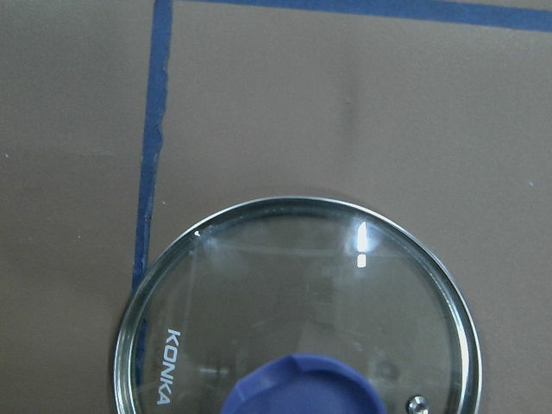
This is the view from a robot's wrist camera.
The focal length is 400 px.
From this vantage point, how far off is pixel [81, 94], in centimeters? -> 19.6cm.
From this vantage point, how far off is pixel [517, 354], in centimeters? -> 19.8cm.
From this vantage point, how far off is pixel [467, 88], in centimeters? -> 19.2cm.
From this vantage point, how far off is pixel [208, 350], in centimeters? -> 20.1cm.
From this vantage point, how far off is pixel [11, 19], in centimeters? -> 19.5cm.
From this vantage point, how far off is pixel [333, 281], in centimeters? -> 19.8cm.
